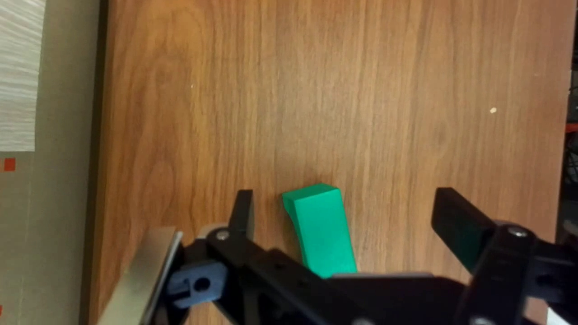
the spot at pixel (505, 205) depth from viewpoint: 10.6 inches
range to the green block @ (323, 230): 8.1 inches
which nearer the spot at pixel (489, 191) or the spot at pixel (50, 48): The spot at pixel (50, 48)
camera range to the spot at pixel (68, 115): 8.2 inches
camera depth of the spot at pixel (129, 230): 7.9 inches
